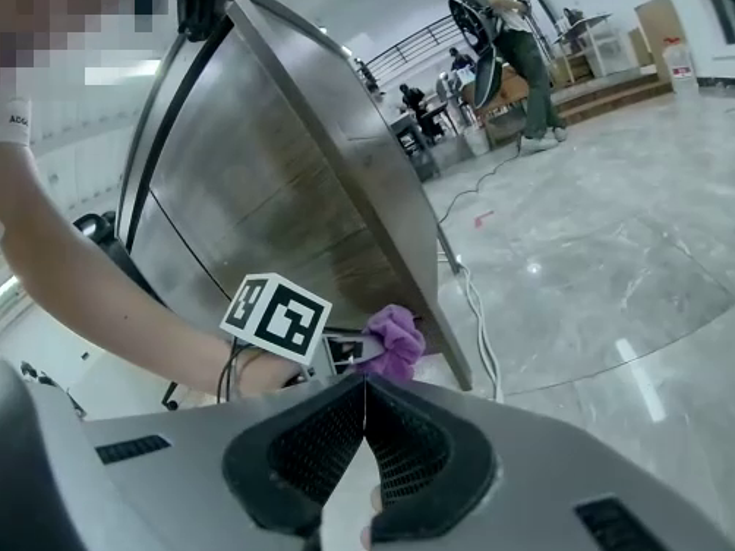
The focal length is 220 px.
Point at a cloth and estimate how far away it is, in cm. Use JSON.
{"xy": [396, 339], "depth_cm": 27.7}
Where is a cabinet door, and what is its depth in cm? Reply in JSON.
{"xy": [292, 172], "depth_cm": 24.5}
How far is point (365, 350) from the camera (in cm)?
26.1
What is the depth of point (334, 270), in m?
0.31
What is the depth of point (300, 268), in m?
0.33
